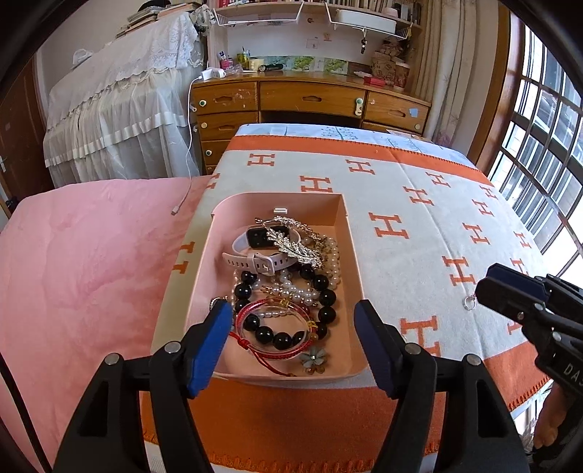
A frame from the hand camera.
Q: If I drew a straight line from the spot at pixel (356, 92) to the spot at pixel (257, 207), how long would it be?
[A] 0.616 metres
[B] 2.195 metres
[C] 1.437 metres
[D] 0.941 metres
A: D
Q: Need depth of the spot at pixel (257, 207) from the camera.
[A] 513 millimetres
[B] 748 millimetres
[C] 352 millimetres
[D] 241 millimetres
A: D
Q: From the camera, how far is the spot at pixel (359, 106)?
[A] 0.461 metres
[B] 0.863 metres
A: B
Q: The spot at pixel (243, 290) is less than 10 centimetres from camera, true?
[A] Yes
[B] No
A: B
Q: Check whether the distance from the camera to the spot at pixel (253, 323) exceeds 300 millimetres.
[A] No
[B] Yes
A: A
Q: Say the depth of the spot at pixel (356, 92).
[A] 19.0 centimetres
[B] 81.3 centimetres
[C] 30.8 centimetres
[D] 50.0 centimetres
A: B
